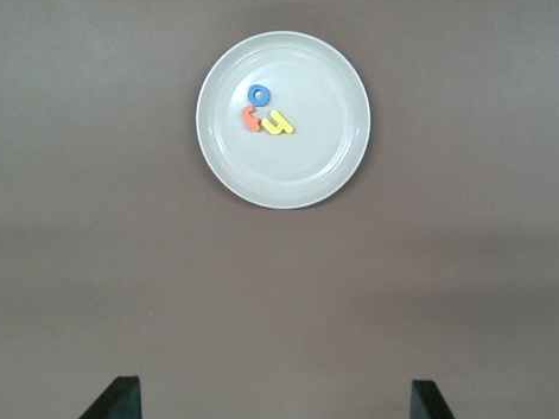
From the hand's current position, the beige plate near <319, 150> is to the right.
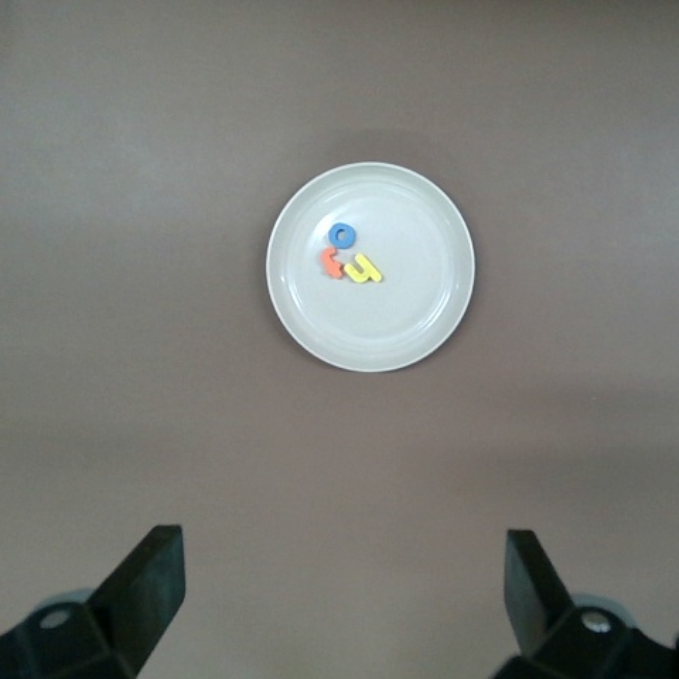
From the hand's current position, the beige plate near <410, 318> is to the right.
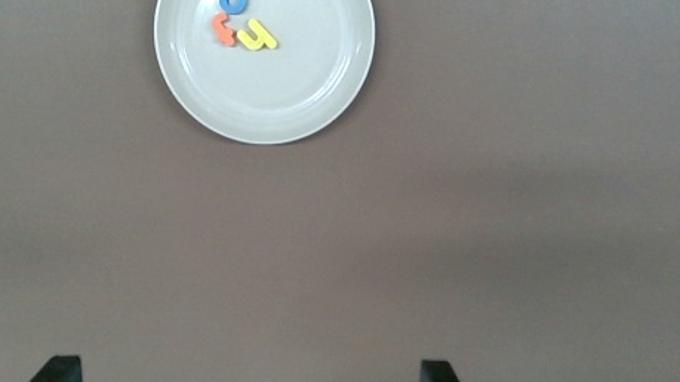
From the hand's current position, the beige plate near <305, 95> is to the right.
